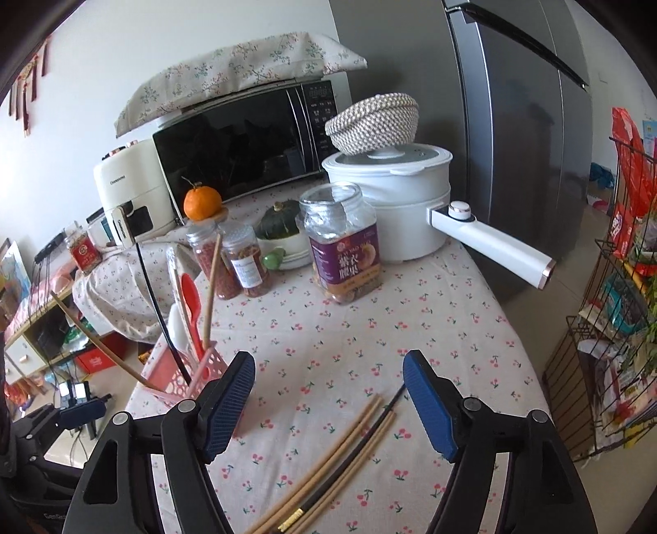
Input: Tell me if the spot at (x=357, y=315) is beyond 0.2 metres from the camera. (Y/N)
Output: Y.
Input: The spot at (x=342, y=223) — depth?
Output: 31.6 centimetres.
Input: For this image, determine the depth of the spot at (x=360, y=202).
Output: 31.8 centimetres.
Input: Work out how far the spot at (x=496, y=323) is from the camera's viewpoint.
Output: 29.6 centimetres.
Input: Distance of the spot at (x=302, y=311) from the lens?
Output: 39.3 centimetres.
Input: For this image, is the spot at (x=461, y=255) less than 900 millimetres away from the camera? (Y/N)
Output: Y.
